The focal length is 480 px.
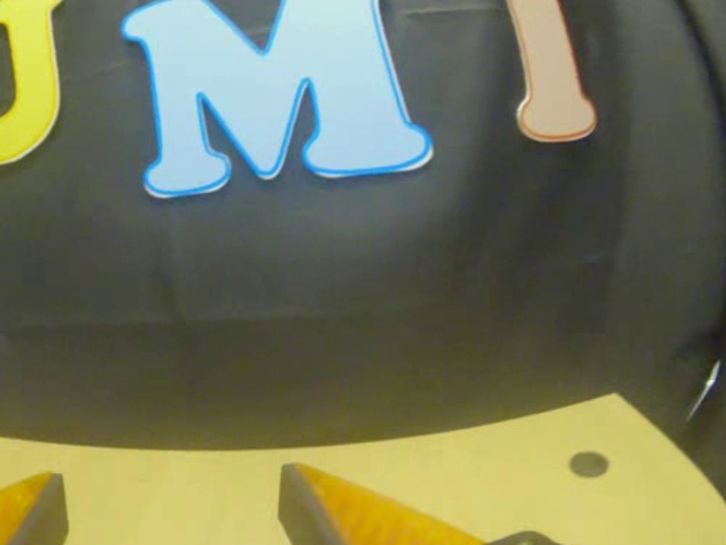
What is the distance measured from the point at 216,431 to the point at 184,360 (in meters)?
0.130

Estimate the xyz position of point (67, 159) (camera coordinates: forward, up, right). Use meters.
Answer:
(0.500, 0.170, -0.367)

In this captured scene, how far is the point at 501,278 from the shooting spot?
0.584 m

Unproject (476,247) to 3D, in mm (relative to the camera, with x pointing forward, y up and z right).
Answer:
(571, 32, 143)

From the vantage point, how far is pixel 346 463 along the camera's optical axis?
0.511 m

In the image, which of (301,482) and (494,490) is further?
(494,490)

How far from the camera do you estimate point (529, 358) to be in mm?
617

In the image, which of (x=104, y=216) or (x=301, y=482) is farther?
(x=104, y=216)

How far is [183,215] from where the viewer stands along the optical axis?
53.6cm

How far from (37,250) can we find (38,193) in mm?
90

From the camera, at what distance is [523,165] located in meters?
0.554

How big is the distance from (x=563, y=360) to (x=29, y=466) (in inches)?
28.52

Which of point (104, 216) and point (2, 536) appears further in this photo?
point (104, 216)

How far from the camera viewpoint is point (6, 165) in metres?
0.481

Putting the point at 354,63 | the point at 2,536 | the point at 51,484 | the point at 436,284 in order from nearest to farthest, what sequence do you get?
the point at 2,536 → the point at 51,484 → the point at 354,63 → the point at 436,284

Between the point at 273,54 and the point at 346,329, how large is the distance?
0.384 meters

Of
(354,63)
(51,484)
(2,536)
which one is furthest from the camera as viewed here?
(354,63)

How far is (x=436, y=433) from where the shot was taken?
0.626m

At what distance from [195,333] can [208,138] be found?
0.281m

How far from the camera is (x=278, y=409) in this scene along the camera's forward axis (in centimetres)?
59.7

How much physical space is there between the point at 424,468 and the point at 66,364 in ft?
1.651

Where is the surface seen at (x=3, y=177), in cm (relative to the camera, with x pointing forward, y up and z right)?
(48.3, 15.2, -46.9)

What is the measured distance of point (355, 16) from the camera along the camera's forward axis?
1.634 ft
